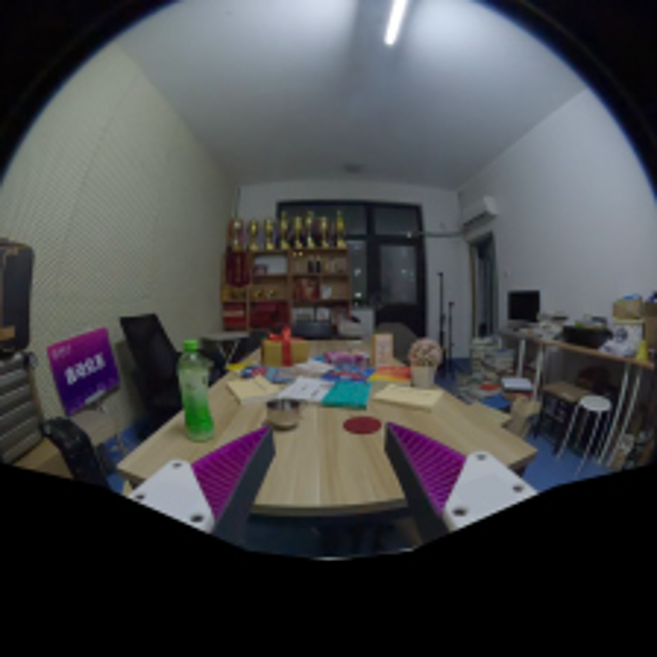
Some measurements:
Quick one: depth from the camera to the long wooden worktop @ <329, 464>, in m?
0.41 m
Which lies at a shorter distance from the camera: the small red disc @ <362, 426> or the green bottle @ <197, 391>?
The green bottle
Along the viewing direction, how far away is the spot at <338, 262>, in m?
3.55 m
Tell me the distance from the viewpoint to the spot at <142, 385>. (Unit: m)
1.17 m
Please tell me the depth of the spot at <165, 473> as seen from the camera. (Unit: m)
0.07 m
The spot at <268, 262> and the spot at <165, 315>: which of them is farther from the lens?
The spot at <268, 262>
